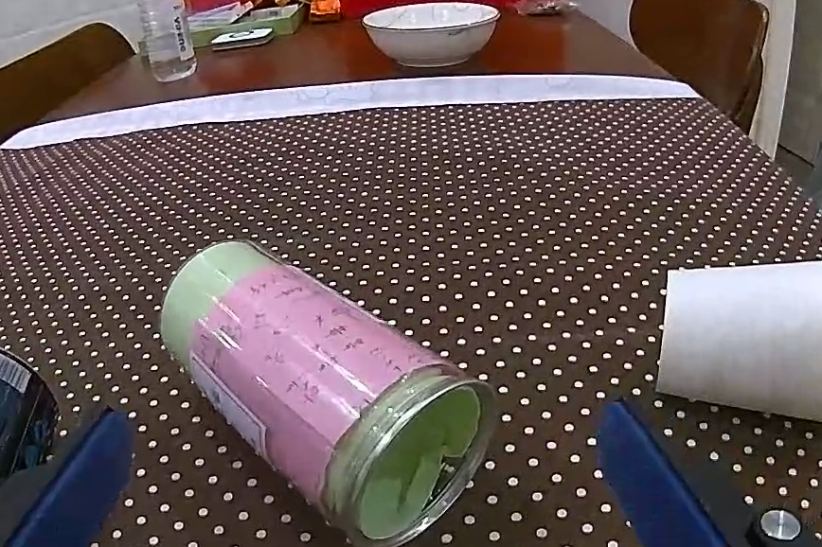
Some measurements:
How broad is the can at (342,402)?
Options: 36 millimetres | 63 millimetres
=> 63 millimetres
